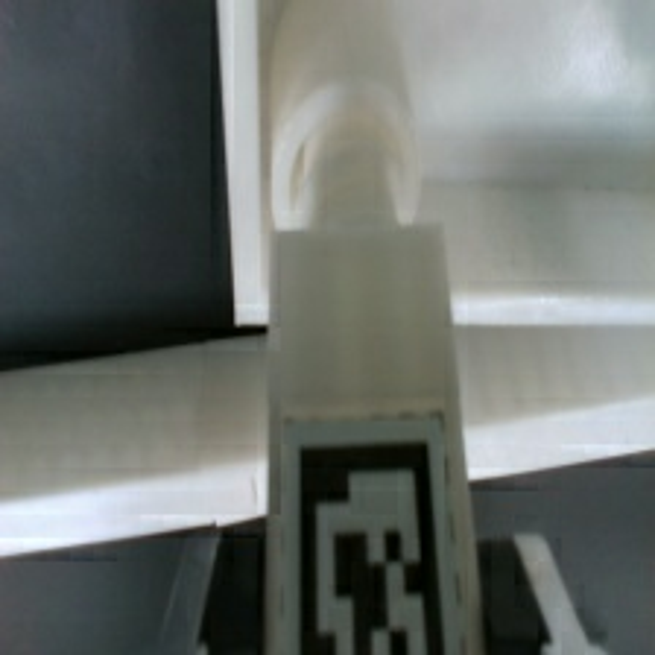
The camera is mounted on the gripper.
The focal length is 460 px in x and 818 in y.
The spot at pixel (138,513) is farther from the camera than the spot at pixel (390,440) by 0.083 m.
